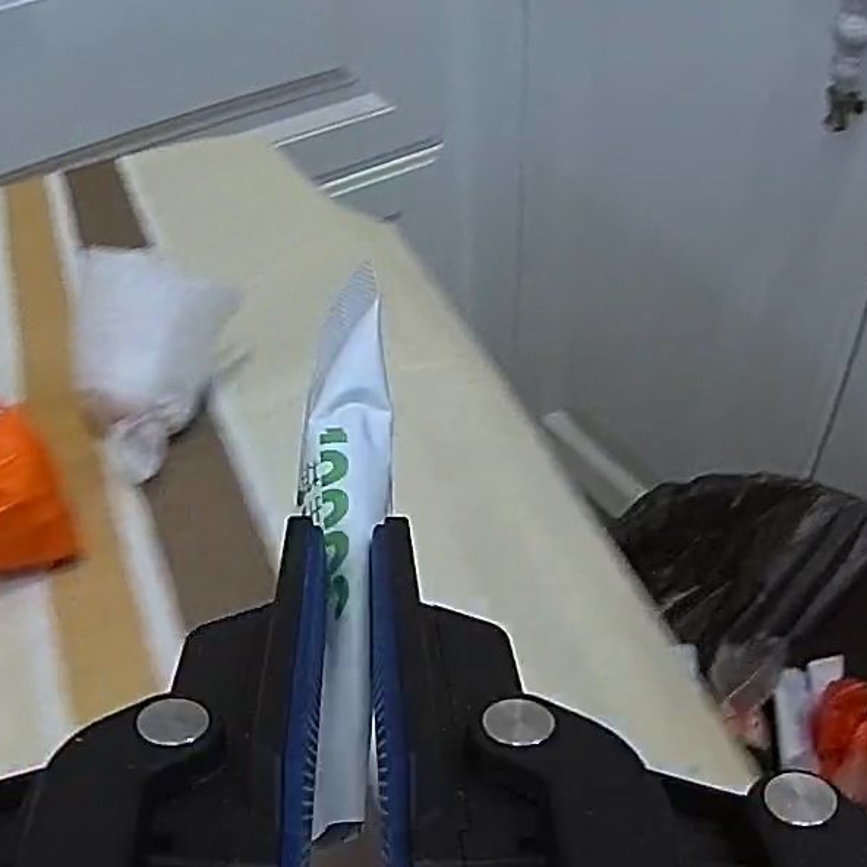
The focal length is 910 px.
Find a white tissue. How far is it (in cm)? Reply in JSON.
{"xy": [148, 321], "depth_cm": 26.1}
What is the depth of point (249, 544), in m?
0.24
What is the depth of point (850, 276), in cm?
50.9
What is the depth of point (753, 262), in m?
0.58
